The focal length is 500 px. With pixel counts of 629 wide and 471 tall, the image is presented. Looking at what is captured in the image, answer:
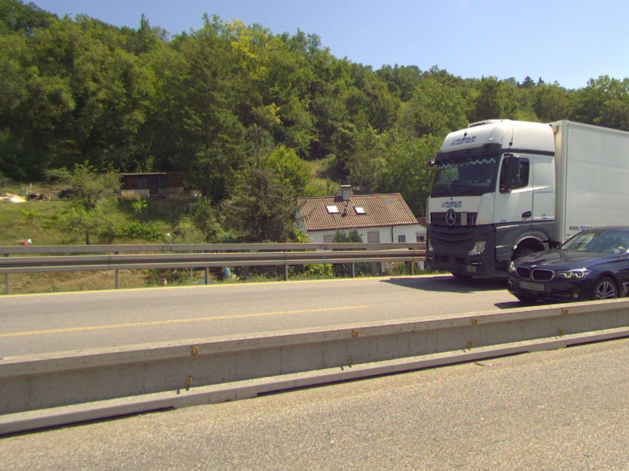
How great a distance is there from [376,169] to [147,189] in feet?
88.8

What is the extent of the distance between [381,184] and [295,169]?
1272 centimetres

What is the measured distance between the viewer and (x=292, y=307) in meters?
8.45

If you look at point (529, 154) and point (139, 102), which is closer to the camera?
point (529, 154)

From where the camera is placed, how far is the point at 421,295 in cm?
978

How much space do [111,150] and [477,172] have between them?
60648 millimetres

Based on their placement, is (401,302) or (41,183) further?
(41,183)

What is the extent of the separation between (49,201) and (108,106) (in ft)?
63.5

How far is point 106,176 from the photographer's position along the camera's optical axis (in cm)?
5535

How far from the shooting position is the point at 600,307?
6.48 meters

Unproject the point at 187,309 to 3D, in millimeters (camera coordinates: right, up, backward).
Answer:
(-1969, -1110, -8081)

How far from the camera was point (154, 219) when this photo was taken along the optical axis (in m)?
54.2

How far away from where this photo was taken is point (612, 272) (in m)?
8.37

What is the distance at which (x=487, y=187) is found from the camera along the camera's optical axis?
1199 centimetres

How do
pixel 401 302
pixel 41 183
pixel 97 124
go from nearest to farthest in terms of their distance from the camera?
pixel 401 302 → pixel 41 183 → pixel 97 124

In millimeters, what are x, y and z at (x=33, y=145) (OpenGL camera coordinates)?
(-32465, 10108, -61233)

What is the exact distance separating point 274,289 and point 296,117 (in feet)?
214

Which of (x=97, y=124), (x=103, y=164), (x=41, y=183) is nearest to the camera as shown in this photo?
(x=103, y=164)

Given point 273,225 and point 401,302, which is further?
point 273,225

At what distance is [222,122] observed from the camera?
2244 inches

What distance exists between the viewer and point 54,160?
63115 millimetres

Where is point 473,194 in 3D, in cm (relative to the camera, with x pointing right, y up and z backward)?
(403, 99, -1234)

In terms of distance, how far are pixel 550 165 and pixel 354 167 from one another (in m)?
48.4
